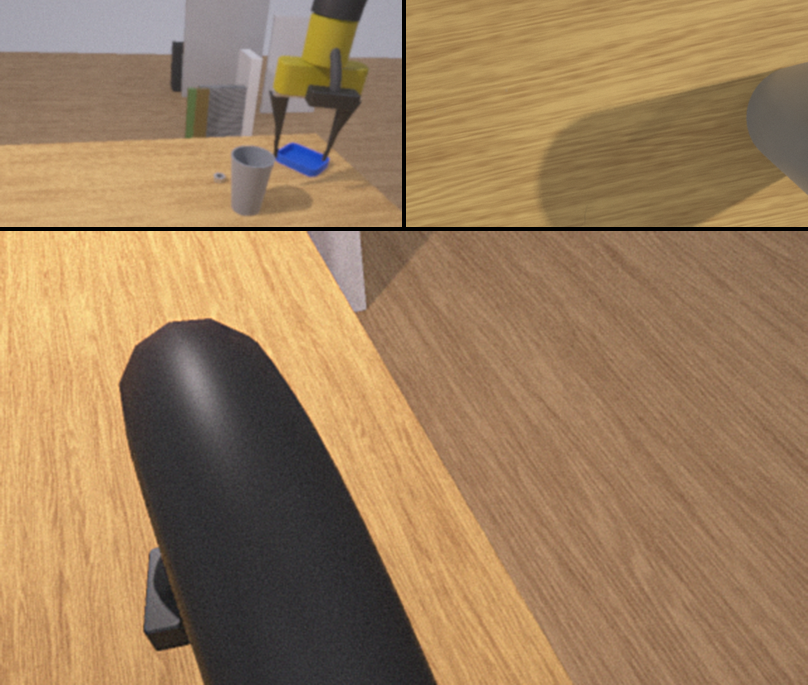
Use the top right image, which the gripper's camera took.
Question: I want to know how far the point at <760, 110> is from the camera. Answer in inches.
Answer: 6.7 inches

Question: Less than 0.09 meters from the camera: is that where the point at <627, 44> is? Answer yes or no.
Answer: no

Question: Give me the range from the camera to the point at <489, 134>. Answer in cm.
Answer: 19.4 centimeters

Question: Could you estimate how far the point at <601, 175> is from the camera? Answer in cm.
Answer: 19.6 centimeters

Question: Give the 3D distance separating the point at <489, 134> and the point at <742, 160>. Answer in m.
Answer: 0.118 meters

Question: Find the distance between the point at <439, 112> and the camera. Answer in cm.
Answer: 19.3 centimeters

